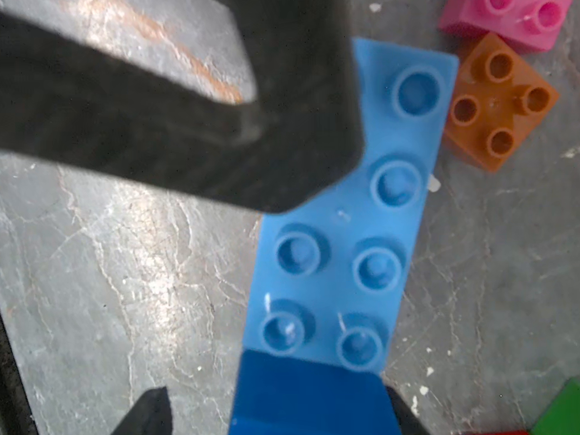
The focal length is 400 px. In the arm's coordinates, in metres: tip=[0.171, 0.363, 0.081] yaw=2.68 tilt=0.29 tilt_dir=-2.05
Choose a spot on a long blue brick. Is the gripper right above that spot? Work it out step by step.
Long blue brick: at (335, 248)
Spot straight below the gripper: (270, 408)
Gap right in the picture: about 0.013 m
Gap up in the picture: about 0.040 m
Picture right, in the arm's axes = (cos(yaw), sin(yaw)) = (cos(2.68), sin(2.68)) = (-0.895, 0.445)
Picture up, in the arm's axes = (-sin(yaw), cos(yaw)) = (-0.445, -0.895)
Move = gap right * picture right + gap up * picture up = 0.013 * (-0.895, 0.445) + 0.040 * (-0.445, -0.895) = (-0.029, -0.030) m
New position = tip + move = (0.171, 0.363) + (-0.029, -0.030) = (0.142, 0.333) m
Length of the move = sqrt((-0.029)^2 + (-0.030)^2) = 0.042 m
Lined up (within 0.02 m)? 0.042 >= 0.02, so no
